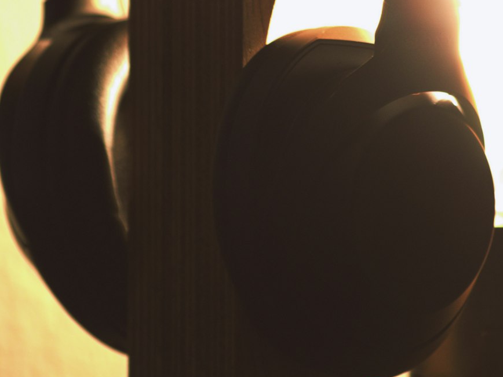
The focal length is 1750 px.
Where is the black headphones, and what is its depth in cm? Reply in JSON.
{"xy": [300, 108], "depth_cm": 46.3}
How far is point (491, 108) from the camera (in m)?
0.536
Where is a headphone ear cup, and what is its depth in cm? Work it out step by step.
Position in the image: (350, 207)
Opposite edges: (301, 32), (395, 374)
Span in pixels = √((395 - 301)² + (374 - 32)²) = 355 px
Physical span ≈ 9.2 cm
Depth = focal length · physical span / span in pixels = 1750 · 9.2 / 355 = 45.4 cm
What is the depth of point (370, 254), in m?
0.446
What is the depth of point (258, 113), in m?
0.467
